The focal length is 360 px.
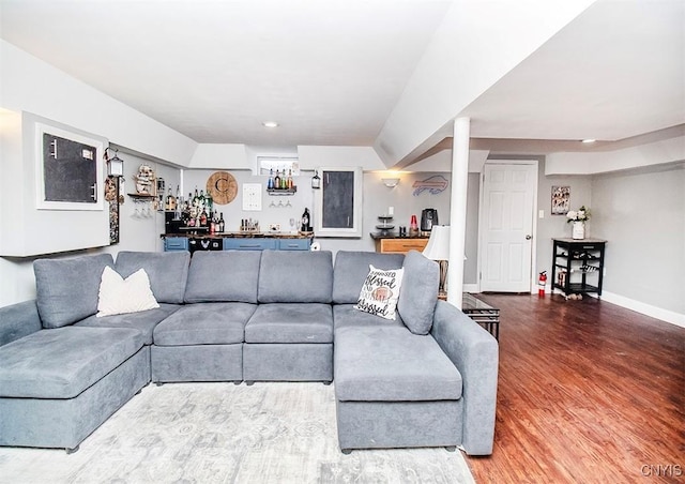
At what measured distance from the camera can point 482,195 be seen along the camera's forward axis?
591 cm

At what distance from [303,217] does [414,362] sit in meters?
4.34

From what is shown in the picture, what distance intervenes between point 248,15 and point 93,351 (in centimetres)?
215

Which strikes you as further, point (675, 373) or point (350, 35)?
point (675, 373)

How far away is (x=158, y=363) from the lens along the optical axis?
106 inches

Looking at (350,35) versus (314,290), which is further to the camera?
(314,290)

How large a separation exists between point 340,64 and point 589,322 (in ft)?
13.6

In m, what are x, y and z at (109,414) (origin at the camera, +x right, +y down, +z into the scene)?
(-1.45, 1.08, 2.26)

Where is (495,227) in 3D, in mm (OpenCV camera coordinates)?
(2524, -239, 5980)

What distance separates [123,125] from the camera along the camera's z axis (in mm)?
3723

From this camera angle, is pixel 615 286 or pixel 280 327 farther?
pixel 615 286

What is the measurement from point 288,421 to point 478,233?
4.70m

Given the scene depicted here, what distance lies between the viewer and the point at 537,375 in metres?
2.97

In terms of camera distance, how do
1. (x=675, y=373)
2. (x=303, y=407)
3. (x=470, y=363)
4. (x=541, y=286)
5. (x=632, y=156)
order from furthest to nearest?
(x=541, y=286) → (x=632, y=156) → (x=675, y=373) → (x=303, y=407) → (x=470, y=363)

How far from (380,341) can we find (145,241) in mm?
3867

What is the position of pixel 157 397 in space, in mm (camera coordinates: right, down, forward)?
(-1286, 1085, 2518)

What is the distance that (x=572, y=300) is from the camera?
5.51m

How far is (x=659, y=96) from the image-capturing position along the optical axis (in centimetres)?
229

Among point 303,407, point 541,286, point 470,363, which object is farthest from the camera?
point 541,286

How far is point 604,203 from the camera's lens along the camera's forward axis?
223 inches

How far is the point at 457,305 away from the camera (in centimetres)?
284

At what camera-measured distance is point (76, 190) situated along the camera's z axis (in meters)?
3.11

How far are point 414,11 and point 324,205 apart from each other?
4.08m
